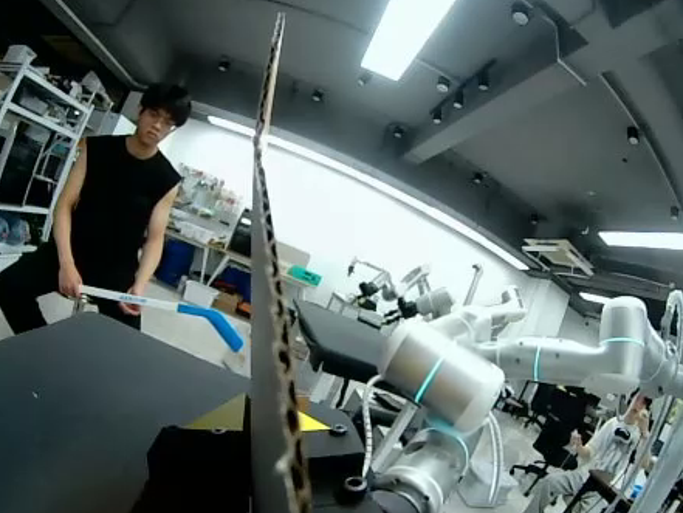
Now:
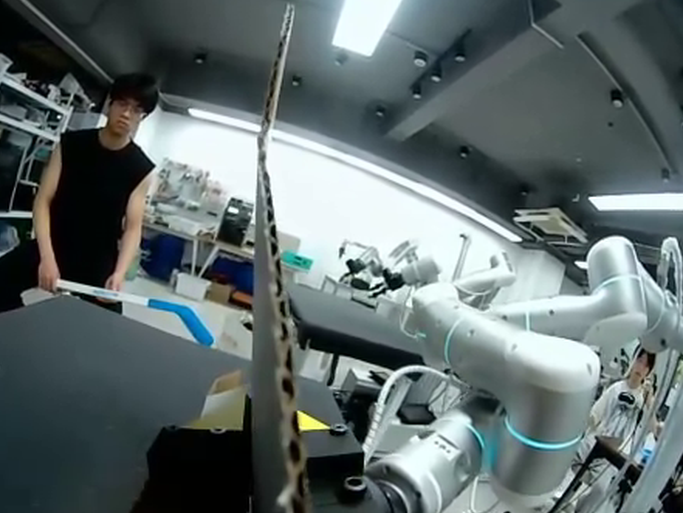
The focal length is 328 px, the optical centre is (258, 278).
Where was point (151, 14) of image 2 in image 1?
[178, 18]
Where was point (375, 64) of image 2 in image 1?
[399, 86]
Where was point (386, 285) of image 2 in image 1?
[400, 313]
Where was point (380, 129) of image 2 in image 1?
[397, 151]
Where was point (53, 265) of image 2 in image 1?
[74, 272]
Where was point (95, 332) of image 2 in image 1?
[127, 355]
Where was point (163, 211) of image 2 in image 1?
[175, 217]
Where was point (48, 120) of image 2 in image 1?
[67, 116]
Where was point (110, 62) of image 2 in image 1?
[134, 63]
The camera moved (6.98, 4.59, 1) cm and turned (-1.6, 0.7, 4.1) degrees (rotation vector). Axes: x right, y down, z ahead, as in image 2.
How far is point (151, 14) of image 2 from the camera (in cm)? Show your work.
Same point in image 1: (178, 18)
Lens distortion: too large to triangulate
Depth ≈ 288.8 cm
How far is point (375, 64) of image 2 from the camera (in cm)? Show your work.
Same point in image 1: (399, 86)
Lens distortion: too large to triangulate
Depth ≈ 294.9 cm
